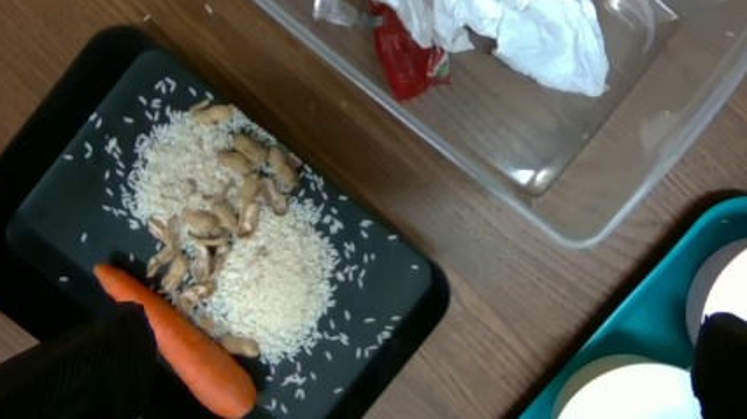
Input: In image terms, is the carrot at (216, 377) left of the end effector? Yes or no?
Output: Yes.
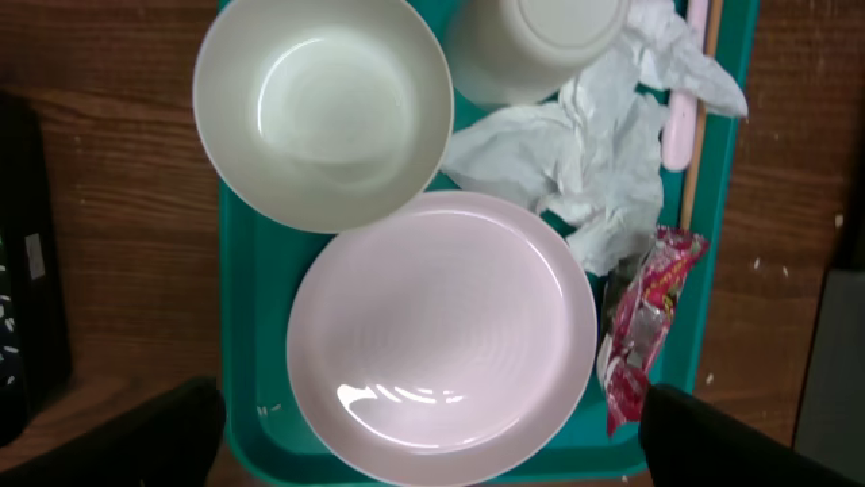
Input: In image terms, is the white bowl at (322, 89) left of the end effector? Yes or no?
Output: Yes.
